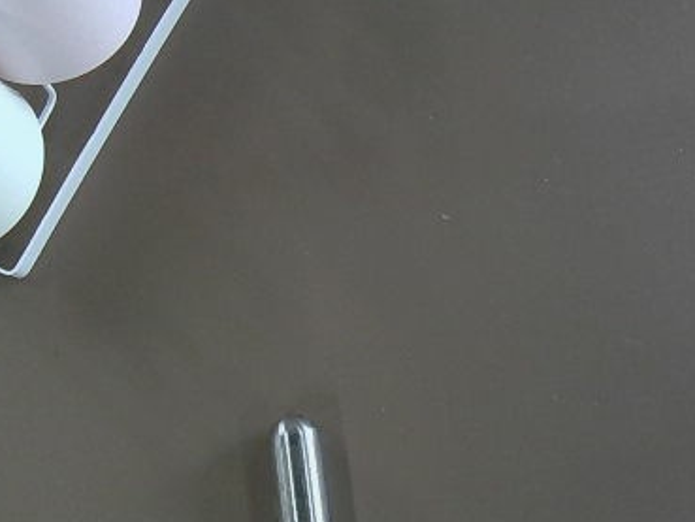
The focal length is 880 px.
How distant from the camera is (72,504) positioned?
0.41 meters

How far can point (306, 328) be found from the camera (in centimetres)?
41.5

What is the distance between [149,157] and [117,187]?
2.1 centimetres

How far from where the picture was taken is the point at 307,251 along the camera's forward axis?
0.42 m

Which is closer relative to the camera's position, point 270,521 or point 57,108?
point 270,521

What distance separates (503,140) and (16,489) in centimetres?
28.5

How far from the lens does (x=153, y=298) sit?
0.42m

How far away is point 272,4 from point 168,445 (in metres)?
0.22

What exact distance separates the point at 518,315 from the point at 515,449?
6.3 cm

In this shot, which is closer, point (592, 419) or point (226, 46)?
point (592, 419)

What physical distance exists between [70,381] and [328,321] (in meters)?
0.13

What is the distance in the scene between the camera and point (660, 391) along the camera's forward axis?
0.41 m

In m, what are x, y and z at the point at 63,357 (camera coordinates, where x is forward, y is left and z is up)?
(0.415, 0.136, -0.046)

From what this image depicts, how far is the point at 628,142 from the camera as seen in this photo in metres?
0.43

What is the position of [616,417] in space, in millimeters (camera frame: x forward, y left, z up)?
(407, -126, -73)

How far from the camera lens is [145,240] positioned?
0.42 m

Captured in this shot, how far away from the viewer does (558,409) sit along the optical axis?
0.41 metres

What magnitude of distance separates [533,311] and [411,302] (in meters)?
0.06

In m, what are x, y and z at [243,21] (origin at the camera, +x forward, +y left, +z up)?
(0.437, 0.051, 0.117)

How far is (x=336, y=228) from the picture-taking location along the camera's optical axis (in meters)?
0.42
